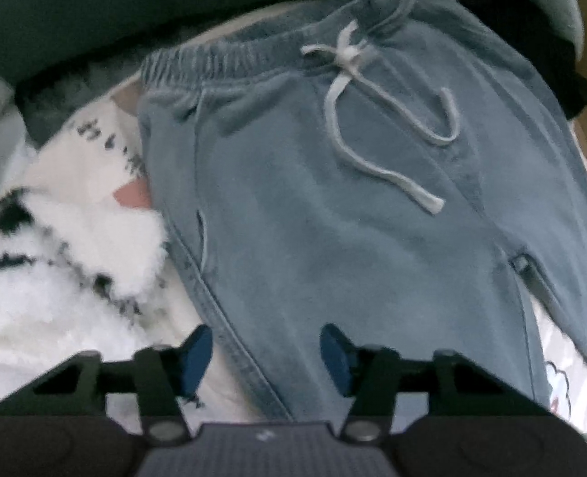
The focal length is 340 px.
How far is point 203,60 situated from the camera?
226 millimetres

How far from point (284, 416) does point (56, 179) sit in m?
0.23

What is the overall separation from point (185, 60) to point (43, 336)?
21.6 cm

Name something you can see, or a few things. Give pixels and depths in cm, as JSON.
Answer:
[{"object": "light blue jeans", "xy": [337, 205], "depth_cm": 25.5}, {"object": "fluffy white-and-black garment", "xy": [20, 296], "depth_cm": 11.8}]

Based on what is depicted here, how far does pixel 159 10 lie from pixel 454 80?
0.31 m

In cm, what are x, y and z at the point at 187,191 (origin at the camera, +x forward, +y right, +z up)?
(21.3, -7.0, 3.1)

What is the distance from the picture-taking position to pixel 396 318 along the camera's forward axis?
0.810 feet

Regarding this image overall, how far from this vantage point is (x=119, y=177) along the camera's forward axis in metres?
0.21

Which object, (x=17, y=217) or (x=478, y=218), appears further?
(x=478, y=218)

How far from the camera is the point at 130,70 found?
0.846ft

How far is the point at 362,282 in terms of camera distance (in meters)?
0.25

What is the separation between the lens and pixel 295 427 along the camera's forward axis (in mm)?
59

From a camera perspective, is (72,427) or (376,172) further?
(376,172)

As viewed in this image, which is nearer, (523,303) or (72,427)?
(72,427)

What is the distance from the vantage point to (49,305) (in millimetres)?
132

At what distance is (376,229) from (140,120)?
0.20 meters

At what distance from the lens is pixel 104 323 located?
0.515 ft

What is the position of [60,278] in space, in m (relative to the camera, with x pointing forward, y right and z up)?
(0.145, -0.123, -0.021)
